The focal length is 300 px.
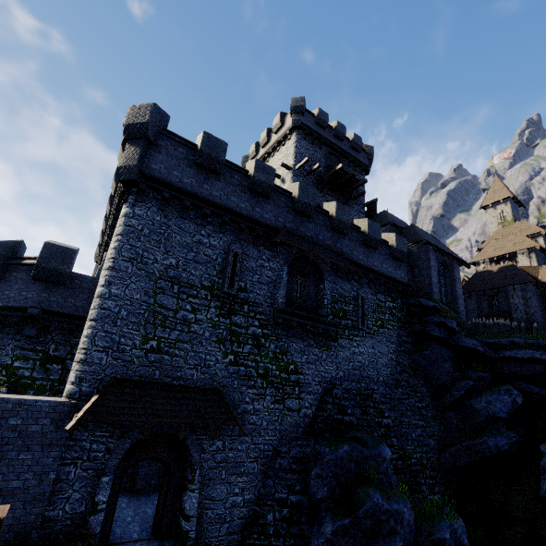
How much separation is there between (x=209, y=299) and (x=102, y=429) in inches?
246

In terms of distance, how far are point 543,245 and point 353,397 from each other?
1391 inches

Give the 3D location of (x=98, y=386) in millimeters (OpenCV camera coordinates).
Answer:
(-6260, 4064, 10326)

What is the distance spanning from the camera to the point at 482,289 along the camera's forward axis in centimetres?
3120

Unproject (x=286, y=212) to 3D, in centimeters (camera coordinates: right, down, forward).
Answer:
(77, -351, 1713)

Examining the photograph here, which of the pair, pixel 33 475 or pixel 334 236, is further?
pixel 334 236

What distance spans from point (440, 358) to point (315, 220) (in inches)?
521

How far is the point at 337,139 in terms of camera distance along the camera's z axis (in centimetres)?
3152

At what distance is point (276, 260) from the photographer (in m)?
16.3

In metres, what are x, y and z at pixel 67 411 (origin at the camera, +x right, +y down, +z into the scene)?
(-6.86, 4.63, 9.59)

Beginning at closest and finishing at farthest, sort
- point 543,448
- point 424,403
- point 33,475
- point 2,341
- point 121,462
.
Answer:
point 33,475
point 121,462
point 2,341
point 543,448
point 424,403

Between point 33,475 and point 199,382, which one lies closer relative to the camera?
point 33,475

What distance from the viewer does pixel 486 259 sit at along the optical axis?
3752cm

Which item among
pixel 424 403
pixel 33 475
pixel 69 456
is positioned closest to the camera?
pixel 33 475

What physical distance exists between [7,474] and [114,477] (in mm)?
3294

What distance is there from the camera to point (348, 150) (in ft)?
106

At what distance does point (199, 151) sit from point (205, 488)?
1467cm

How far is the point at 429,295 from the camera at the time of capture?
23635mm

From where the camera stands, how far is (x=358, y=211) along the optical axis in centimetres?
3131

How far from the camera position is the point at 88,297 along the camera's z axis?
14.6m

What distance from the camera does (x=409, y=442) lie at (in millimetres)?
17611

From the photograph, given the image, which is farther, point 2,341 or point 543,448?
point 543,448

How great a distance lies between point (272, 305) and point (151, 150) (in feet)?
30.5
